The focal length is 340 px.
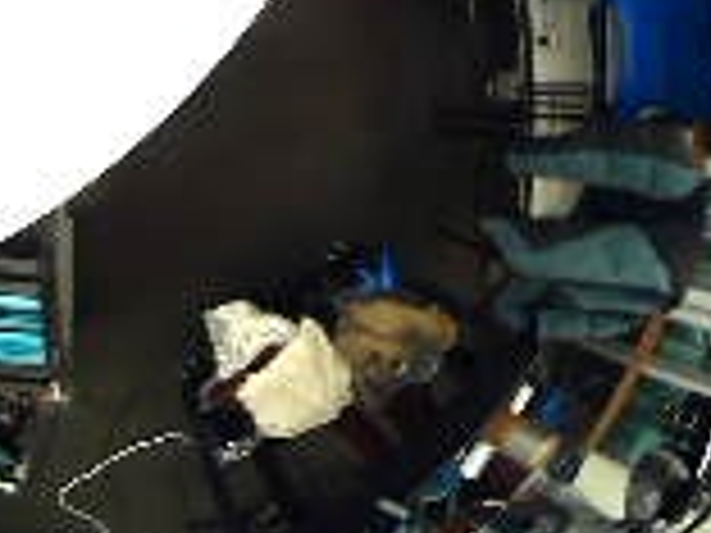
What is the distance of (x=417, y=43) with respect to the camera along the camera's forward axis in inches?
48.86

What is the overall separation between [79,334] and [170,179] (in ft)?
2.014

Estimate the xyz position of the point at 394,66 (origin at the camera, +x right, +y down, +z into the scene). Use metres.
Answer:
(0.184, -0.786, 1.216)

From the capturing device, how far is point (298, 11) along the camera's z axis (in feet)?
2.939

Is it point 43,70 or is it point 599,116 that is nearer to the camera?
point 43,70

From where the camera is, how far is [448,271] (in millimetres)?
1969

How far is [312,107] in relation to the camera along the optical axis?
42.43 inches

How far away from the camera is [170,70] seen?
0.209 meters

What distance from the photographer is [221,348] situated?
1.016 meters

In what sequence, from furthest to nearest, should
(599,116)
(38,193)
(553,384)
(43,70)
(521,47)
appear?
(521,47), (553,384), (599,116), (38,193), (43,70)

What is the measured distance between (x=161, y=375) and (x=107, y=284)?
41.9cm

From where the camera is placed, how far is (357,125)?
1.221 m

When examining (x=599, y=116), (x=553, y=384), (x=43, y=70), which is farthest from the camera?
(x=553, y=384)

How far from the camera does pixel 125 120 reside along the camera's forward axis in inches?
8.17

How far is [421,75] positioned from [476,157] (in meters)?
0.613

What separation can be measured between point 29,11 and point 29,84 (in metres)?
0.058

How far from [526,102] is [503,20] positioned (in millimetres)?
529

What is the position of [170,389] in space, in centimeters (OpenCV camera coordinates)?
(-65.3, 51.4, 121.2)

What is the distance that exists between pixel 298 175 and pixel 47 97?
3.325ft

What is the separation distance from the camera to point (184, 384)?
3.741ft

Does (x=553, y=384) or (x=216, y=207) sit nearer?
(x=216, y=207)

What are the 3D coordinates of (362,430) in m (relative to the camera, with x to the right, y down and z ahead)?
(0.041, 0.627, 1.321)

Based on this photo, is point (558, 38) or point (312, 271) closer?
point (312, 271)
